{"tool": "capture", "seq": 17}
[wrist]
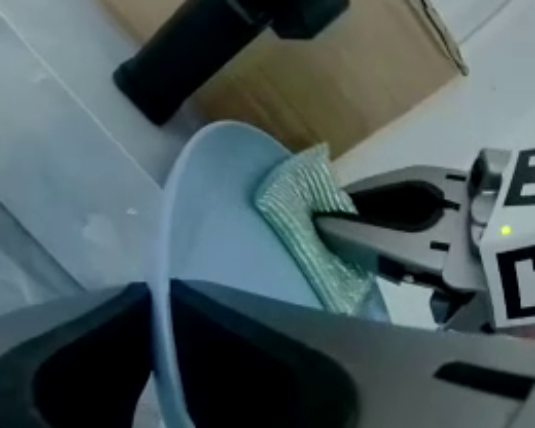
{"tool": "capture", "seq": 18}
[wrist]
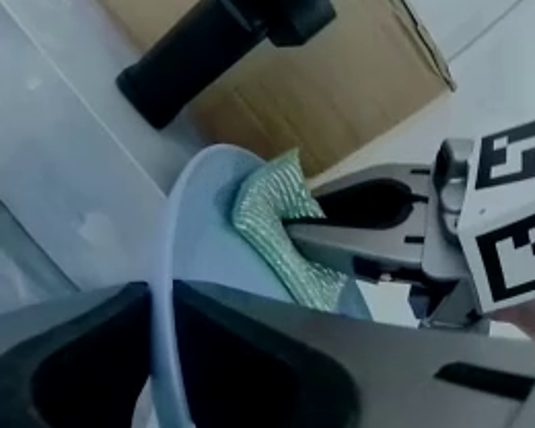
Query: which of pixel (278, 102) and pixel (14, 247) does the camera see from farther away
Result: pixel (278, 102)
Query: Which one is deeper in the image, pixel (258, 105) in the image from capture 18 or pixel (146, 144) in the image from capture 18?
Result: pixel (258, 105) in the image from capture 18
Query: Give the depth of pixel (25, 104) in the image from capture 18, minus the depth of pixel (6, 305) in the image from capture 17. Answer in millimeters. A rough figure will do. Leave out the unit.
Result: -29
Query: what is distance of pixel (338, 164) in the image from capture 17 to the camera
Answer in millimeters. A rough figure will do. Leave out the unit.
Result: 317
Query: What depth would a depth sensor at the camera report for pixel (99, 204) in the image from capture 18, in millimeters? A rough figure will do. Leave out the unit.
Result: 174
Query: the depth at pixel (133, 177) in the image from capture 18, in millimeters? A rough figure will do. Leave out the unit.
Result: 162
